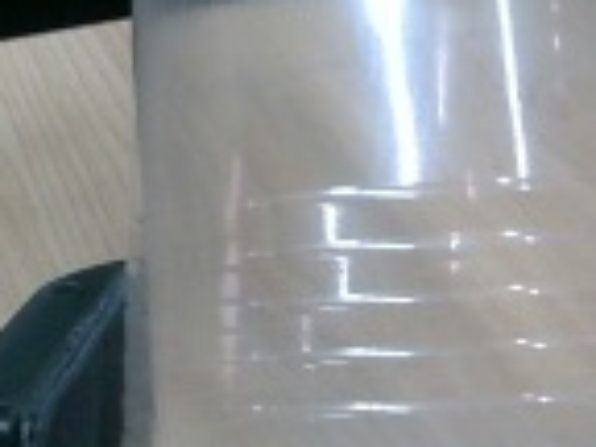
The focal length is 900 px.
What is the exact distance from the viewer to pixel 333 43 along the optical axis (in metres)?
0.105

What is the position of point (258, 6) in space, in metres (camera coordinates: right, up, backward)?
(-0.005, 0.025, -0.108)

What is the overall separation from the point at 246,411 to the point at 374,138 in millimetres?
33

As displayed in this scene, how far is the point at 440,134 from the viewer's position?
0.100 meters

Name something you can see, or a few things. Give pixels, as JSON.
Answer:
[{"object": "single clear cup", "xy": [415, 204]}]

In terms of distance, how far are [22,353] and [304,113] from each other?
4.0cm

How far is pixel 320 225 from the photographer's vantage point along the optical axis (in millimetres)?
96

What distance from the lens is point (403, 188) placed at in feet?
0.317

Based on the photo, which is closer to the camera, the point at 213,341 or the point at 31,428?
the point at 31,428

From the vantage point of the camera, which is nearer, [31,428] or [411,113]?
[31,428]

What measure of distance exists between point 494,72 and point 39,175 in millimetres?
285

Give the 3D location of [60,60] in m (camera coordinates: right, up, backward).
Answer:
(-0.111, 0.076, -0.431)

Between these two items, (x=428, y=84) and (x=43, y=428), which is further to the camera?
(x=428, y=84)

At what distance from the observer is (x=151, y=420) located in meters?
0.092

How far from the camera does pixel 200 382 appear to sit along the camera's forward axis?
0.300 feet

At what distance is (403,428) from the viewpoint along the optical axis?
0.089 meters

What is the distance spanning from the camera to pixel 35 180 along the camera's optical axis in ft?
1.176

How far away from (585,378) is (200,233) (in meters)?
0.043
